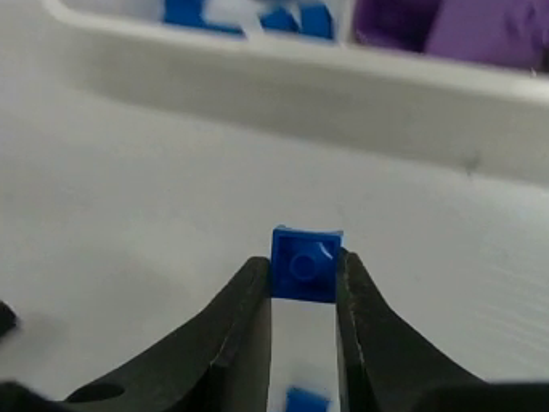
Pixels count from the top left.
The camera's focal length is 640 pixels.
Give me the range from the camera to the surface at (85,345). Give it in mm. 256
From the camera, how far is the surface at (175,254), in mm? 248
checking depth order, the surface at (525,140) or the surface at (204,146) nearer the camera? surface at (525,140)
